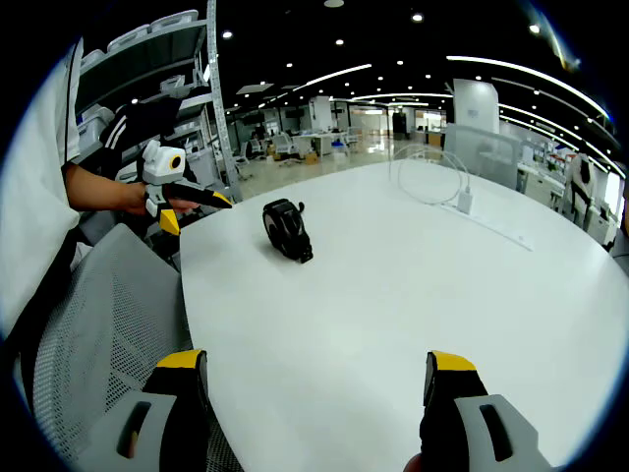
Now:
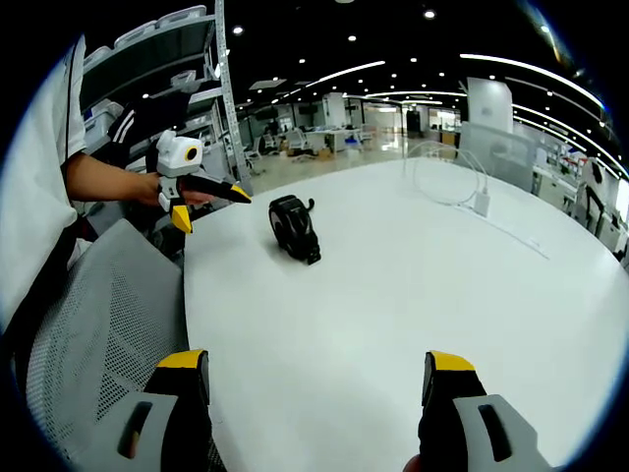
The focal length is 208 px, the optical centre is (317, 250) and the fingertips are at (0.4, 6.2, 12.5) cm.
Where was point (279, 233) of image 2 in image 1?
[273, 235]
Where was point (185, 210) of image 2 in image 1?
[173, 216]
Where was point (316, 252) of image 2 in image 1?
[308, 252]
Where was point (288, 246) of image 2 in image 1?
[282, 247]
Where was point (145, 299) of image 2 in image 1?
[145, 301]
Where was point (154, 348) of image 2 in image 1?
[156, 348]
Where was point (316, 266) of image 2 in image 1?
[310, 267]
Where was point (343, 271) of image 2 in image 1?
[336, 272]
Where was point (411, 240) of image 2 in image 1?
[398, 238]
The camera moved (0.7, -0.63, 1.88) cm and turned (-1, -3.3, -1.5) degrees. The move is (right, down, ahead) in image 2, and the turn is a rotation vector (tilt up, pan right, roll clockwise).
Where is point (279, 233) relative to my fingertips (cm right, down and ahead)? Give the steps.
In image 1: (273, 235)
Lens distortion: small
With the camera's turn undone = (273, 235) rotated by (1, 3.3, 1.5) degrees = (286, 231)
Parallax in x = 286 − 279 = 7 px, too small to triangulate
Depth by eye ≈ 32.5 cm
Right of the camera ≈ -6.1 cm
Down from the camera ≈ -2.7 cm
From the fingertips = (right, down, depth) − fingertips = (-6.1, -2.7, 32.5) − (0.4, 6.2, 12.5) = (-6.5, -8.9, 20.0) cm
Between the fingers? no
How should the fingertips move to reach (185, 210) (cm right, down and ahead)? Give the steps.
In image 1: (173, 216)
Lens distortion: too large to triangulate
Depth by eye ≈ 25.3 cm
Right of the camera ≈ -19.2 cm
Down from the camera ≈ -5.7 cm
From the fingertips = (right, down, depth) − fingertips = (-19.2, -5.7, 25.3) − (0.4, 6.2, 12.5) = (-19.6, -11.9, 12.8) cm
Between the fingers? no
